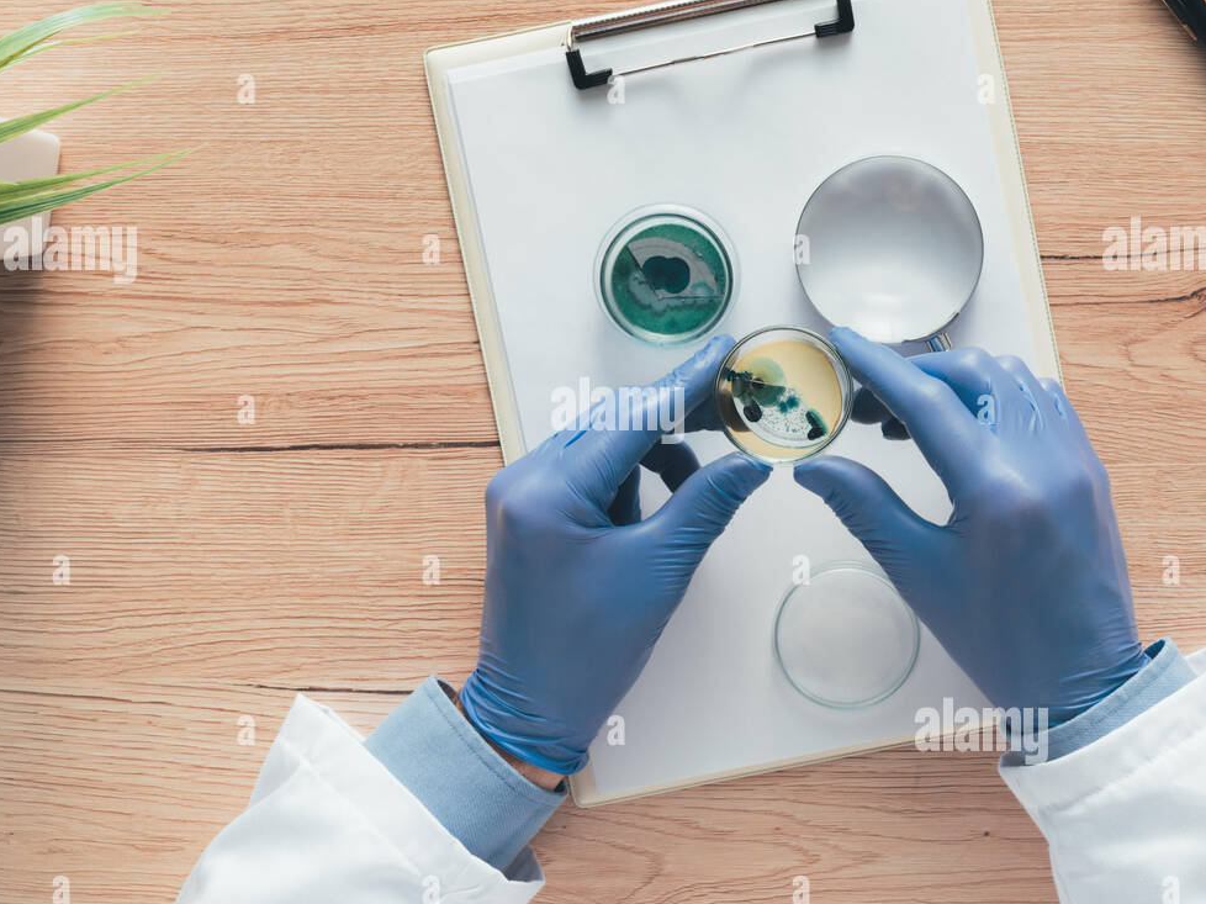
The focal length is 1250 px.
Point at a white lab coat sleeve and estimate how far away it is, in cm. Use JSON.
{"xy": [339, 858], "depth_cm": 47.6}
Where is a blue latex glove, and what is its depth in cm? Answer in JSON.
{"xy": [592, 567], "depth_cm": 49.2}
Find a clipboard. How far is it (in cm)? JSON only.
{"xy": [751, 170], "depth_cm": 51.3}
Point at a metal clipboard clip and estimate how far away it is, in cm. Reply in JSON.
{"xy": [707, 10], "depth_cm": 50.5}
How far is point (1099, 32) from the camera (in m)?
0.520
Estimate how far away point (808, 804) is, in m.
0.526
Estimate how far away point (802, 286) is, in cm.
50.9
